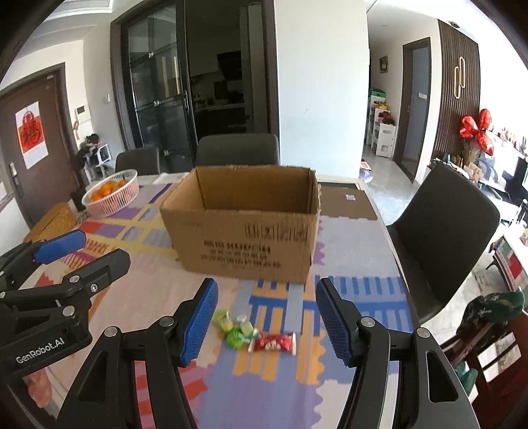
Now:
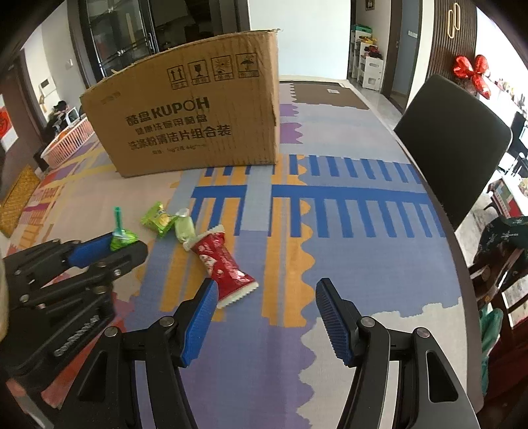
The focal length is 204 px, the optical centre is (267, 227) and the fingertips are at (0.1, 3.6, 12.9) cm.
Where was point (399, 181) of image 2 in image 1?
[387, 294]
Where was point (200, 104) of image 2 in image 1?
[264, 249]
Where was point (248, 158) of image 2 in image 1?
[288, 280]
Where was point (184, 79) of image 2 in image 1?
[256, 233]
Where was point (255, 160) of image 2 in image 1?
[293, 281]
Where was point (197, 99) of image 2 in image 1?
[263, 246]
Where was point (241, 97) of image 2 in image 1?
[292, 251]
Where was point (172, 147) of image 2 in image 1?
[236, 265]
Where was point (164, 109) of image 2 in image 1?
[237, 245]
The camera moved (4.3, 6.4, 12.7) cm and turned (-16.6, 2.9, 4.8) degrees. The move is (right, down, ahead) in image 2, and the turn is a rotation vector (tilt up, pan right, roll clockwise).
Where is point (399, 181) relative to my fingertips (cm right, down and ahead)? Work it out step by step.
Same point in image 1: (387, 294)
Lens distortion: too large to triangulate
Depth by eye ≈ 20.5 cm
Right of the camera ≈ 16.0 cm
Down from the camera ≈ -5.5 cm
From the fingertips = (right, down, depth) - fingertips = (16.0, -5.5, 20.5) - (0.1, 3.6, 12.9) = (15.9, -9.1, 7.6) cm
Would the fingertips close on that exact spot? no
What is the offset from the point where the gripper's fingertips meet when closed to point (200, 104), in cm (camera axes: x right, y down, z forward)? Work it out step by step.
Same point in image 1: (264, 249)
Lens distortion: too large to triangulate
Depth by eye ≈ 15.9 cm
Right of the camera ≈ -6.2 cm
Down from the camera ≈ -11.5 cm
From the fingertips = (right, down, depth) - fingertips = (-6.2, -11.5, 15.9) - (0.1, 3.6, 12.9) = (-6.3, -15.1, 3.0) cm
Would the fingertips close on that exact spot? no
